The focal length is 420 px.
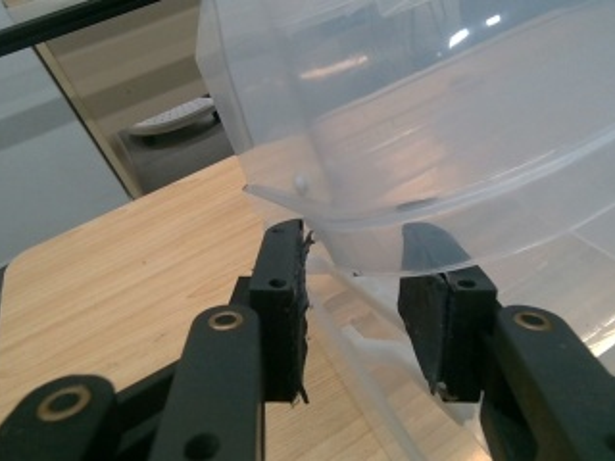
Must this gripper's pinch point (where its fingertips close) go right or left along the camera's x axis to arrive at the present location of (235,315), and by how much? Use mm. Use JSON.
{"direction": "left", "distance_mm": 23}

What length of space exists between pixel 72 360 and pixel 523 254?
0.348 metres

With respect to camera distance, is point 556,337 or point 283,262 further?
point 283,262

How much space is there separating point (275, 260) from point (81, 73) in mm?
1362

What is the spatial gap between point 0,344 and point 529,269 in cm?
42.3

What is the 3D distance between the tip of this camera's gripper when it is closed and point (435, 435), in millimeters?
165

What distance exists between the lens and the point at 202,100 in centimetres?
186.9

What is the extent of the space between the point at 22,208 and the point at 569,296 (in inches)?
57.51

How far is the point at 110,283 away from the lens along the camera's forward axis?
376mm

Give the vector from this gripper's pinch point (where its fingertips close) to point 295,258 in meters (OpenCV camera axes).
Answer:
(-0.013, -0.001, -0.023)

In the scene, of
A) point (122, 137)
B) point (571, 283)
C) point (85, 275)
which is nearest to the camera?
point (571, 283)

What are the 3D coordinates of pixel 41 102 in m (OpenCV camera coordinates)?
(-0.745, -0.358, 1.163)

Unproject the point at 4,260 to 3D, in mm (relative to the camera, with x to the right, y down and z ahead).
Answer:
(-973, 96, 1337)

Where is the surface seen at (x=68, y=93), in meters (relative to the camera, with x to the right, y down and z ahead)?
(-0.690, -0.397, 1.198)

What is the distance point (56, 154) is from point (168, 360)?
1.193 metres

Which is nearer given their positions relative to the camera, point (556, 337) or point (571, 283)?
point (556, 337)

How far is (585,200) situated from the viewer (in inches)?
3.57

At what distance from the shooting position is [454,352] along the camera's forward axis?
0.079 metres

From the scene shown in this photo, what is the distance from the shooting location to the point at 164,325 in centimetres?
32.7

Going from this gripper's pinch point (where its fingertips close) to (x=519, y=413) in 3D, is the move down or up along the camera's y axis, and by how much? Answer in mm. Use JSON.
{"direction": "down", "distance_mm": 22}

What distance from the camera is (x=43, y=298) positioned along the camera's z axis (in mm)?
380

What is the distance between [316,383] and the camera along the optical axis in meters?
0.264

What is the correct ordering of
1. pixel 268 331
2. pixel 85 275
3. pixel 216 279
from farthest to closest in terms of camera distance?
pixel 85 275 > pixel 216 279 > pixel 268 331

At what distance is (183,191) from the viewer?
0.460 metres

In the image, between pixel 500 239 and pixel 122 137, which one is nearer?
pixel 500 239

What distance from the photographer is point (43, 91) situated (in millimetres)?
1151

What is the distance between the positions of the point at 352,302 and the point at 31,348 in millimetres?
263
